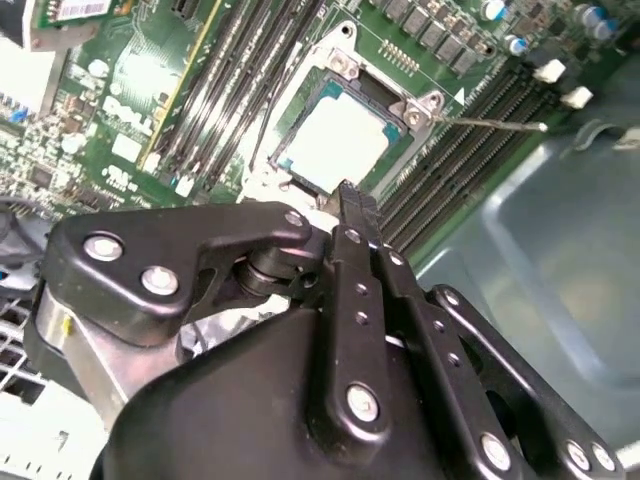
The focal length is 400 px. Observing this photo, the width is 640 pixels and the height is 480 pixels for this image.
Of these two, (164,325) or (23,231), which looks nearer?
(164,325)

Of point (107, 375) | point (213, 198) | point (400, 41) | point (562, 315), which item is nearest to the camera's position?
point (107, 375)

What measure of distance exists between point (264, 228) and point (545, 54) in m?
0.159

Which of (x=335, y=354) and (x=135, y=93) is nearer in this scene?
(x=335, y=354)

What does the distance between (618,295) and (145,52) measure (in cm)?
22.8

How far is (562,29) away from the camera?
0.601 ft

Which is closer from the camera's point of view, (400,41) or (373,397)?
(373,397)

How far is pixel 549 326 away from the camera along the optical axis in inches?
6.28

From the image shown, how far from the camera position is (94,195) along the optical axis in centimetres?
23.5

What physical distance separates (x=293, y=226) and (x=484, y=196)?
0.526ft

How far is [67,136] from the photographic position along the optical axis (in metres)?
0.214

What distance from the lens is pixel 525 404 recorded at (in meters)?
0.094

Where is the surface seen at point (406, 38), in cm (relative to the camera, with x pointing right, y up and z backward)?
(4.2, 9.4, -18.7)

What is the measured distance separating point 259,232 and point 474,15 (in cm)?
15.6

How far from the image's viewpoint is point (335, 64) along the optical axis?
7.47 inches

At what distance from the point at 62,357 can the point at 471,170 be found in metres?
0.207

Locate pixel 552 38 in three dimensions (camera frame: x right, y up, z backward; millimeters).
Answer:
(111, 94, -185)

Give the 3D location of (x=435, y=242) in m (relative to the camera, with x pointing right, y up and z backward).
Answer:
(0.073, -0.003, -0.247)

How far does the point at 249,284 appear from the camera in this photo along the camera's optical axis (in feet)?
0.359

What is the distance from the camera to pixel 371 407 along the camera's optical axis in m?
0.061

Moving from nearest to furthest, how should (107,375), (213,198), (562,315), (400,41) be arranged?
(107,375)
(562,315)
(400,41)
(213,198)

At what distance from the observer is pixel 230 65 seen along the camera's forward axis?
191 mm

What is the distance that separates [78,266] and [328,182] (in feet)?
0.544
